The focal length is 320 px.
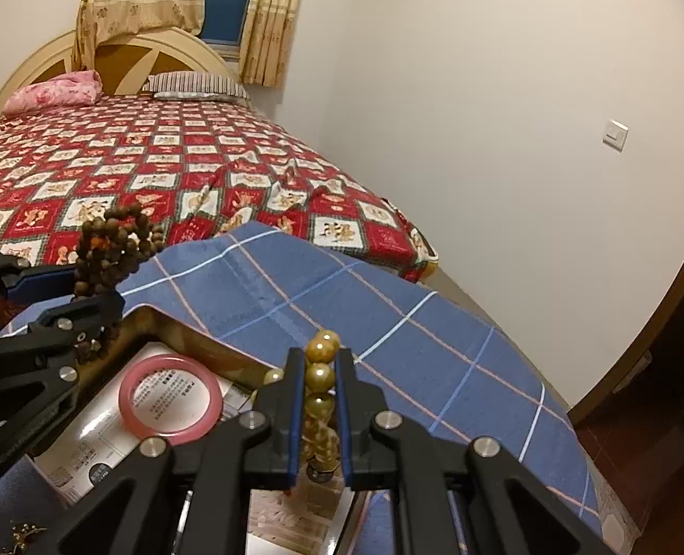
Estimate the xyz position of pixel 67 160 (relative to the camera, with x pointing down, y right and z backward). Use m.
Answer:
(-0.278, -0.633, -0.507)

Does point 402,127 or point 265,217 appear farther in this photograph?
point 402,127

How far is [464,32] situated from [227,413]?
1785mm

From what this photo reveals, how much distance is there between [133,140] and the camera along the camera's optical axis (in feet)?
2.263

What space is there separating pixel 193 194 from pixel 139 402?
35.9cm

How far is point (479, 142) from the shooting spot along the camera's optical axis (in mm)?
1288

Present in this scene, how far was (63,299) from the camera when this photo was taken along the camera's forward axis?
8.10 inches

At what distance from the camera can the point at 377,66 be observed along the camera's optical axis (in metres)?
1.750

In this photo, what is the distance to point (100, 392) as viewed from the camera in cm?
17.8

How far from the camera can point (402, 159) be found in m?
1.726

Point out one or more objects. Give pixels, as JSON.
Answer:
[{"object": "golden pearl bracelet", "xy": [319, 373]}, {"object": "pink bangle", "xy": [170, 401]}, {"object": "small gold trinket", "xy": [24, 536]}]

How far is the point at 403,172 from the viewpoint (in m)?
1.737

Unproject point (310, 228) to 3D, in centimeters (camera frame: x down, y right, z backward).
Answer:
(-7.4, -4.7, -48.3)

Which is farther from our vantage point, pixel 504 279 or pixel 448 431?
pixel 504 279

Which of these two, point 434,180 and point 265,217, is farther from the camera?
point 434,180

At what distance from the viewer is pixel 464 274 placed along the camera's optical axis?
1480mm

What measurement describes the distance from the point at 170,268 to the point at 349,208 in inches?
13.90

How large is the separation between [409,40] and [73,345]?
6.721 ft
